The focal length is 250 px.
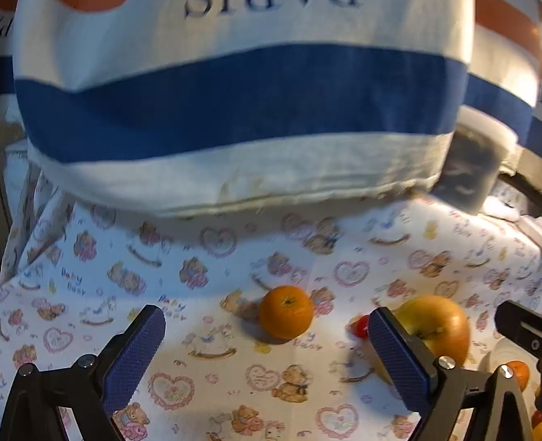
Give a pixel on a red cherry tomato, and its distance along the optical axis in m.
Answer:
(360, 326), 0.227 m

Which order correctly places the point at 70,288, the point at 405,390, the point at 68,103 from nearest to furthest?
the point at 405,390, the point at 68,103, the point at 70,288

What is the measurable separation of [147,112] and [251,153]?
0.252ft

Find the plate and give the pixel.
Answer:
(505, 352)

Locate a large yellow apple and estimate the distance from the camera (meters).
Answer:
[435, 329], 0.146 meters

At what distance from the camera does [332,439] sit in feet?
0.421

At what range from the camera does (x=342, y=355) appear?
0.207 meters

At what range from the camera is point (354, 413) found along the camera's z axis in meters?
0.151

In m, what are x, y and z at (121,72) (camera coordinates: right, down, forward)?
(-0.099, -0.102, 0.125)

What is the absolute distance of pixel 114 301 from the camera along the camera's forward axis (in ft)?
0.730

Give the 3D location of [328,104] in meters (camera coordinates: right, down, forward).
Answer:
(0.037, -0.075, 0.146)

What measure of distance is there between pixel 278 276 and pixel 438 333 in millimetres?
157

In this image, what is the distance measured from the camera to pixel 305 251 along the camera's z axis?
0.229 m

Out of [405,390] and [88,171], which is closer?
[405,390]

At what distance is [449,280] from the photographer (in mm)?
231

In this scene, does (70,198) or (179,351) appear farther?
(70,198)

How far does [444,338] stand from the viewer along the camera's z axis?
0.137 metres

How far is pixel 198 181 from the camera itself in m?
0.157

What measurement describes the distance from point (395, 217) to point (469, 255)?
115mm

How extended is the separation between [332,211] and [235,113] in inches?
4.52

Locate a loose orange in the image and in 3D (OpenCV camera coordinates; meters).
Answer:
(286, 312), at (0.014, 0.078, 0.204)
